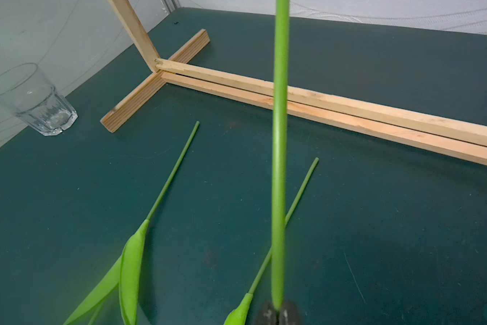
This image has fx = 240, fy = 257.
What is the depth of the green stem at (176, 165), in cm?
34.7
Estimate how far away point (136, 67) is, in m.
0.54
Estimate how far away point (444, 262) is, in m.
0.22
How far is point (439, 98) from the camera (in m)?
0.33
